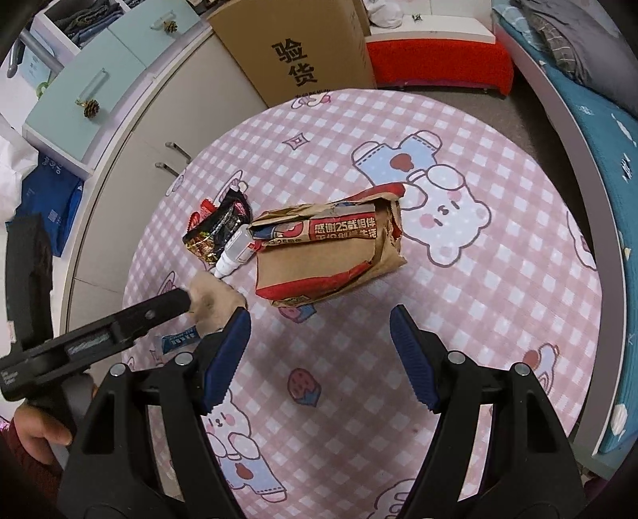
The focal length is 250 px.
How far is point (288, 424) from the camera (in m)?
0.161
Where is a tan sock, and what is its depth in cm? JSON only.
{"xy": [211, 298], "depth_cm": 19.9}
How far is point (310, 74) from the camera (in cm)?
77.7
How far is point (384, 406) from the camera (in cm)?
14.5
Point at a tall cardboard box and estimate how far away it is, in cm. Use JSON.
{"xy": [295, 52], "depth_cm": 67.4}
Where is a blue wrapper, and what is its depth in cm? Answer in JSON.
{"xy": [180, 341], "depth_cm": 20.4}
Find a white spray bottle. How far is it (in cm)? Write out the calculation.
Location: (235, 252)
Edges: (225, 245), (246, 262)
Size in the image = √((246 - 225)² + (262 - 245)²) = 27 px
True size ≈ 2.4 cm
Depth = focal length × true size / size in the image = 250 × 2.4 / 27 = 22.2 cm
